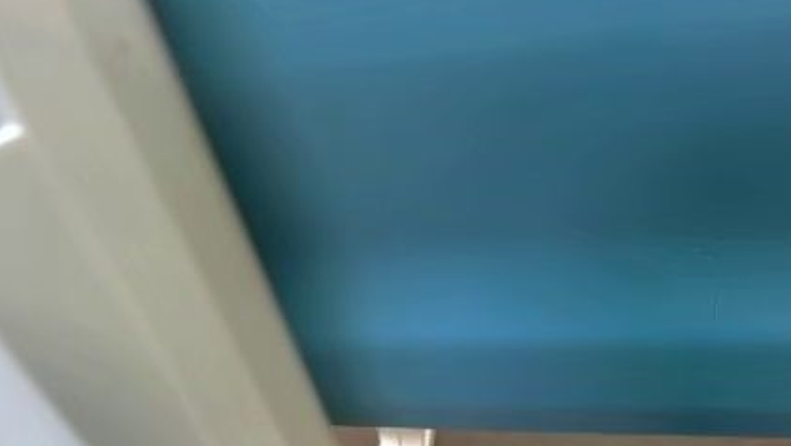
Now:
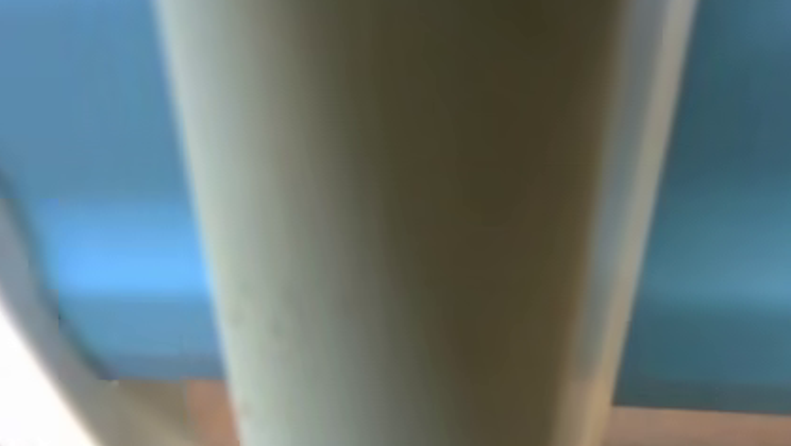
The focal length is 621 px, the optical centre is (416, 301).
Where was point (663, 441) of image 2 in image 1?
out of view
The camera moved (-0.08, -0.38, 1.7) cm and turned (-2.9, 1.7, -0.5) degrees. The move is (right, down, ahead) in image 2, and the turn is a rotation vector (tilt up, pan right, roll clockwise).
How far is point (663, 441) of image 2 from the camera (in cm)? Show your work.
Match in image 1: out of view, so can't triangulate
Estimated depth ≈ 28.8 cm
